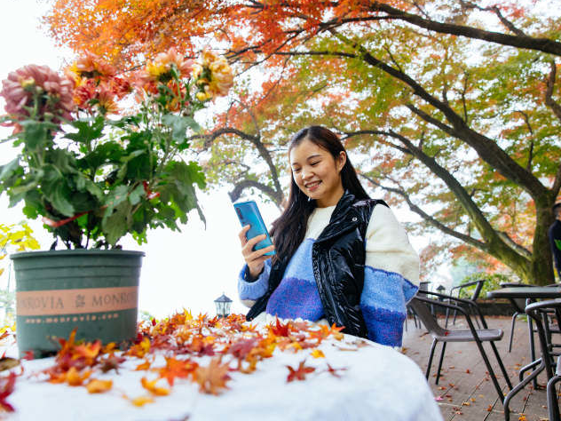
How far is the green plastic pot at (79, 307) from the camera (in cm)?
71.2
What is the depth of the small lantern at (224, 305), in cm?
567.6
